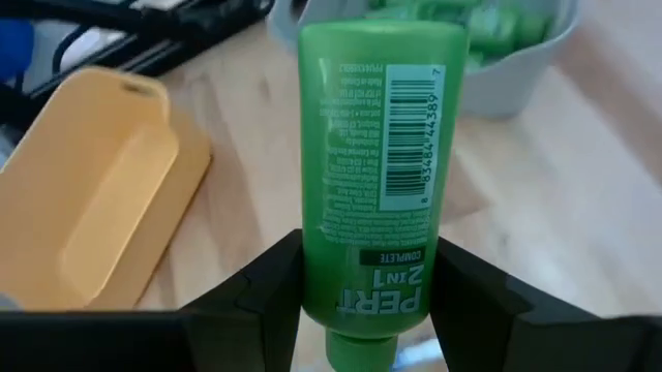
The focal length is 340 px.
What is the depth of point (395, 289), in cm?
8.3
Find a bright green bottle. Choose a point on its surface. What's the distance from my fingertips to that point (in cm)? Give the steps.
Where the fingertips would meet: at (364, 245), depth ≈ 10.9 cm
Bright green bottle: at (378, 134), depth ≈ 7.3 cm
Forward = object depth − fingertip depth = 7.3 − 10.9 = -3.6 cm
Right of the fingertips ≈ 0.0 cm
Down from the fingertips ≈ -3.0 cm
Straight-line distance = √(forward² + right² + down²) = √((-3.6)² + 0.0² + (-3.0)²) = 4.7 cm
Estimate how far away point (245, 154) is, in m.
0.314
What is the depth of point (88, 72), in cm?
29.7
